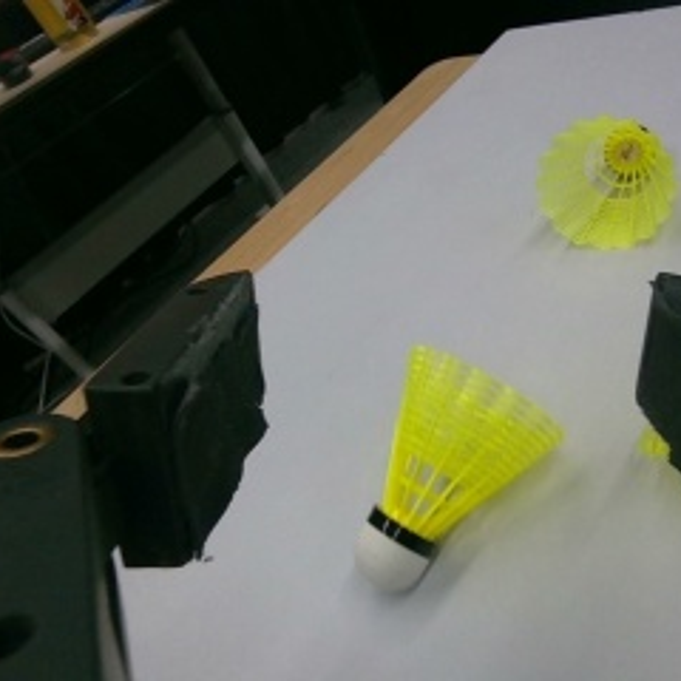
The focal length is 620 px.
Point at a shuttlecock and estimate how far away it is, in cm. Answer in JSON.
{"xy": [605, 174], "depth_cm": 32.1}
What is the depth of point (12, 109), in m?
0.94
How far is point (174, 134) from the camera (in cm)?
167.0
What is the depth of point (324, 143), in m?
2.14
